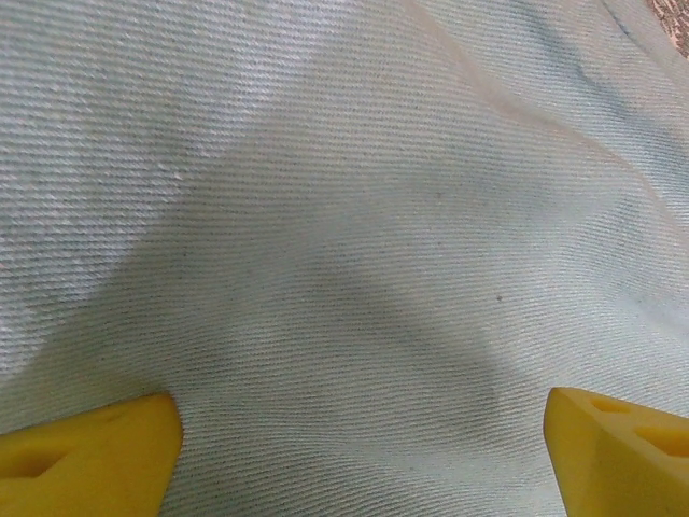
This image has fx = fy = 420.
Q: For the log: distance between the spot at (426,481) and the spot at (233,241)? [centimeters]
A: 8.9
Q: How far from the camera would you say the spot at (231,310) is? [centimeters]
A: 9.6
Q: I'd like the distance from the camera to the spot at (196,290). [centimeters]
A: 9.0
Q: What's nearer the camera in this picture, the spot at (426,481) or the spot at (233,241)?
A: spot at (233,241)
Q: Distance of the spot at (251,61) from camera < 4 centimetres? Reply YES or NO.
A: NO
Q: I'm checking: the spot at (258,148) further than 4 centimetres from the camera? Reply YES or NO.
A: YES
